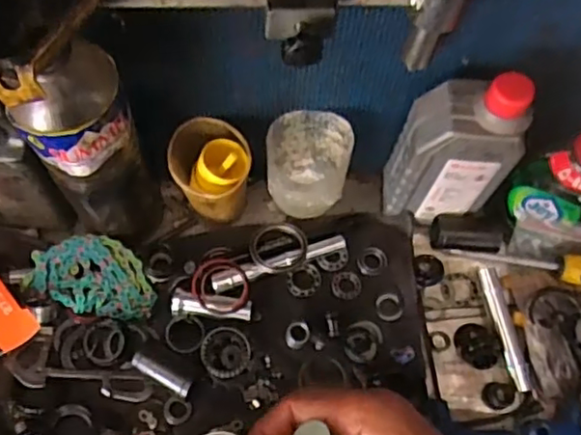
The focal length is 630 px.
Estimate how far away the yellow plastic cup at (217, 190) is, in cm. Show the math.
Edges: (209, 116), (209, 220)
Real size ~ 9.3 cm
Size in pixels = 220 - 116 = 104 px
Distance from the camera = focal length * real size / size in pixels = 630 * 9.3 / 104 = 56.3 cm
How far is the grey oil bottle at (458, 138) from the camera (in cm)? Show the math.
Edges: (496, 76), (432, 221)
Real size ~ 13.0 cm
Size in pixels = sqrt((496 - 432)**2 + (221 - 76)**2) = 158 px
Distance from the camera = focal length * real size / size in pixels = 630 * 13.0 / 158 = 51.8 cm
